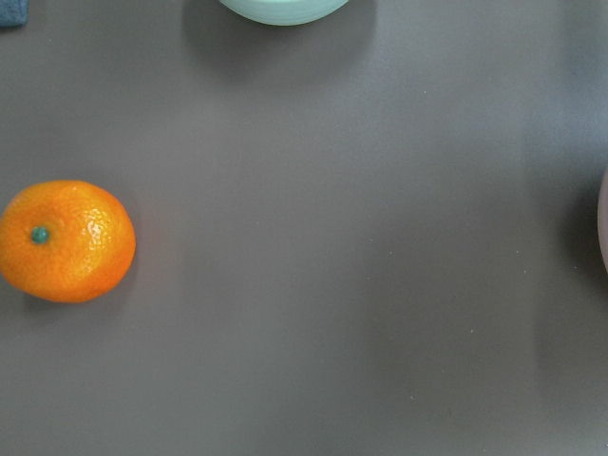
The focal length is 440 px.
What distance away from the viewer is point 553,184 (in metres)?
0.281

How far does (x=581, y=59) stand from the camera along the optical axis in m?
0.295

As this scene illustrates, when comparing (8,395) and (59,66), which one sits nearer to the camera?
(8,395)

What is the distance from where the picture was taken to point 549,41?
0.979 feet

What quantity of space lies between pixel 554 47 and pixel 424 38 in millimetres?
88

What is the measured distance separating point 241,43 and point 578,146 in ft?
0.775

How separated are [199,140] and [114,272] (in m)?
0.103

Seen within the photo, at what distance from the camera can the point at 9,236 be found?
0.770 feet

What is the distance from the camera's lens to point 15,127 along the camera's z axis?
0.307 m

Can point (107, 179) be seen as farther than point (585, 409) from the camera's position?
Yes

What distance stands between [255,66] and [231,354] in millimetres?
194

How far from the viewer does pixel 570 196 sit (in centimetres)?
27.9

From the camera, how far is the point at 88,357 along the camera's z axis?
0.276 meters

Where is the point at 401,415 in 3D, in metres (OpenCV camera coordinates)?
(0.057, 0.113, 0.262)

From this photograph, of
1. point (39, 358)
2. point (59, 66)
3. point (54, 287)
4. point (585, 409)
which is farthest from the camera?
point (59, 66)

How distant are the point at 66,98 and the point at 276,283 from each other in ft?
0.652

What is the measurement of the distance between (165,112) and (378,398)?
0.233m

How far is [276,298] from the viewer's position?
0.277 m

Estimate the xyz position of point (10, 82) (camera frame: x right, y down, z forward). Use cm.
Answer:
(-21.1, -10.3, 31.3)

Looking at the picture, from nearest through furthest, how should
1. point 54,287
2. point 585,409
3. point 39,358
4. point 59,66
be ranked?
1. point 54,287
2. point 585,409
3. point 39,358
4. point 59,66

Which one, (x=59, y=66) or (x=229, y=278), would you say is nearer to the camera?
(x=229, y=278)

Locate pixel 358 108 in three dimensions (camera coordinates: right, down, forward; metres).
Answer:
(0.036, -0.079, 0.296)

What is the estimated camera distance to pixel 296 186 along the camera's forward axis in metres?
0.289
